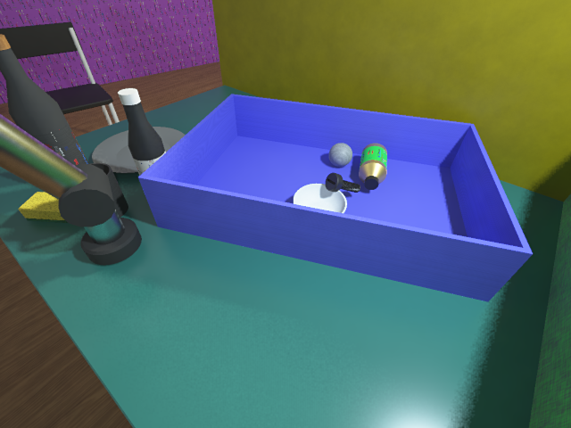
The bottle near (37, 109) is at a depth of 0.515 metres.
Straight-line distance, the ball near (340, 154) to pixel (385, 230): 0.320 metres.
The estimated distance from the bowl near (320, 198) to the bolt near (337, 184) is 0.058 metres.
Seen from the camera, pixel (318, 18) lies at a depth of 0.788 metres.
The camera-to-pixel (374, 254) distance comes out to 0.464 metres.
